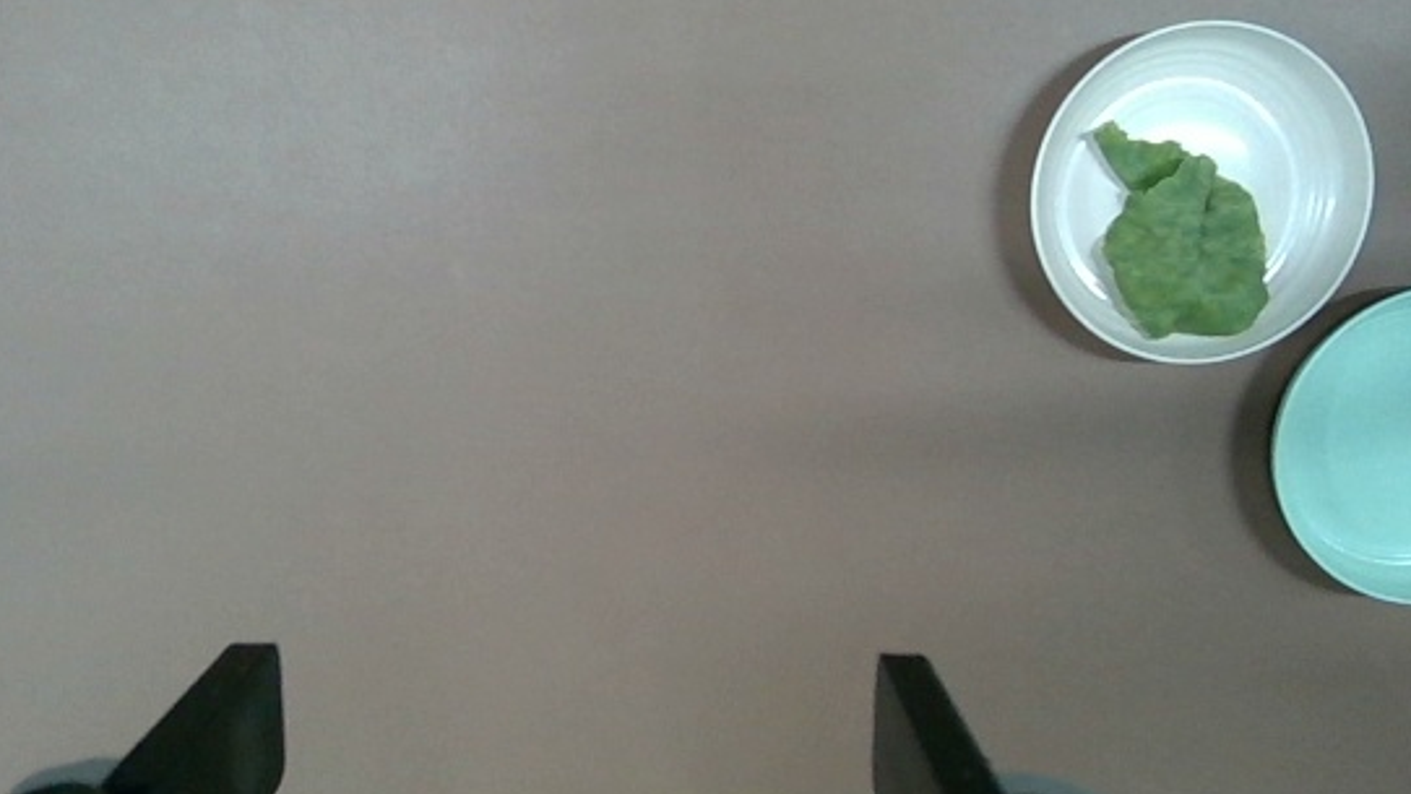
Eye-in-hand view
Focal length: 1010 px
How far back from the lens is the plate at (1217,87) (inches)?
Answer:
23.1 in.
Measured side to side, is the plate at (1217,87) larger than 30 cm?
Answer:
No.
